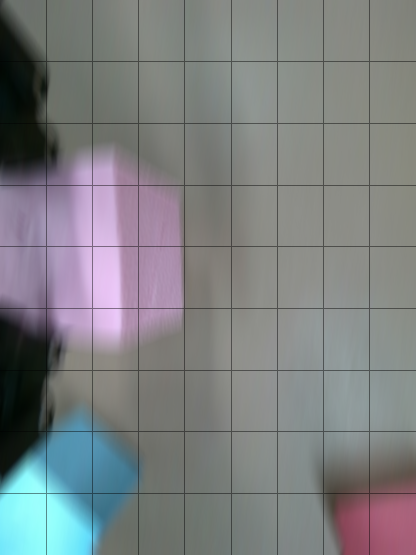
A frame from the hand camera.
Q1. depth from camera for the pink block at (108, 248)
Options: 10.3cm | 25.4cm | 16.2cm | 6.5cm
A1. 10.3cm

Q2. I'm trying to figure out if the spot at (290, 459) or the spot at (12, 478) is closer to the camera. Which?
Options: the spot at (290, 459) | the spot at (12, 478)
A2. the spot at (12, 478)

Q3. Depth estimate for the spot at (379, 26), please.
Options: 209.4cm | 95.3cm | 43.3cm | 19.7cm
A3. 19.7cm

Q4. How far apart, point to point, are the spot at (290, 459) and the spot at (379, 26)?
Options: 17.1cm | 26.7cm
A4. 26.7cm

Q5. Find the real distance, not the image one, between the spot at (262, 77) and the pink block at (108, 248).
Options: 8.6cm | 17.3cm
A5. 17.3cm

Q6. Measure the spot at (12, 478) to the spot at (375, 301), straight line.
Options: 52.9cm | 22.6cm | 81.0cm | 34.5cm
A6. 22.6cm

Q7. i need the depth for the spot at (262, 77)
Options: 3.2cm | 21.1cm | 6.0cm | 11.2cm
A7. 21.1cm

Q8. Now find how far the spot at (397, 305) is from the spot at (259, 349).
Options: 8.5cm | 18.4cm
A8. 8.5cm

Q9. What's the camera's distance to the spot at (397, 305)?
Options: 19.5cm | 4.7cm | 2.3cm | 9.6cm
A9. 19.5cm

